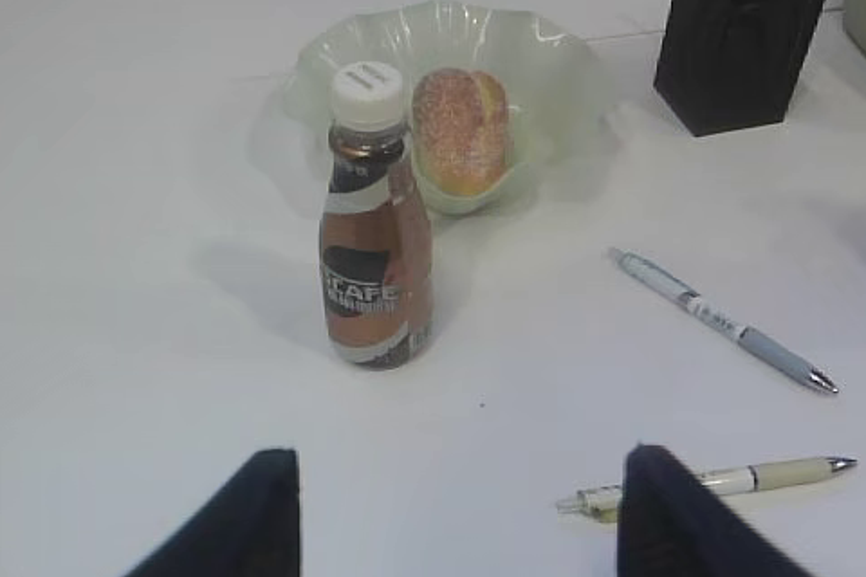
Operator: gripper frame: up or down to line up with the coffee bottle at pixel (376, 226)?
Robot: down
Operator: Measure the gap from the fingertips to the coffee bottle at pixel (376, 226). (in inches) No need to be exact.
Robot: ~12 inches
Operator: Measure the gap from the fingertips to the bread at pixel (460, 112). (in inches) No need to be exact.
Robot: ~18 inches
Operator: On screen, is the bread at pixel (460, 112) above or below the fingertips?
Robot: above
